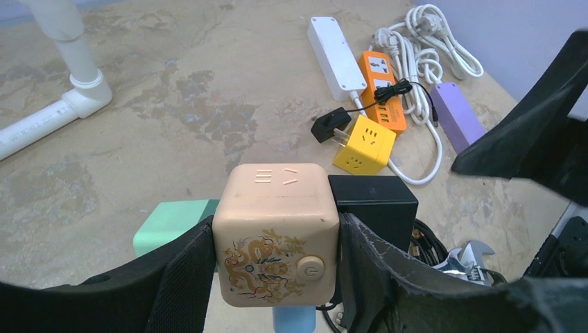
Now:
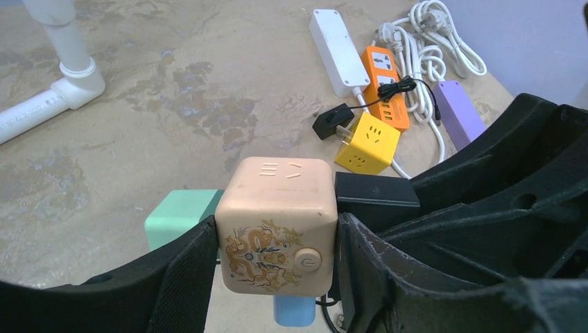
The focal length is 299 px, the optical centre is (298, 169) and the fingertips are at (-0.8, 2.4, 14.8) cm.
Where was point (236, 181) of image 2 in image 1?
[232, 190]
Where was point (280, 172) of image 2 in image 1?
[276, 178]
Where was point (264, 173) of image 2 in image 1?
[260, 181]
